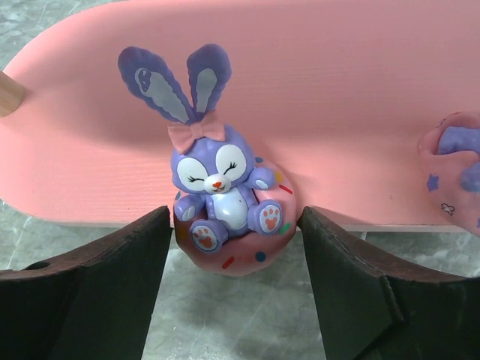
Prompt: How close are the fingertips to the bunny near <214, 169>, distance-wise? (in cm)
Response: approx. 3.7 cm

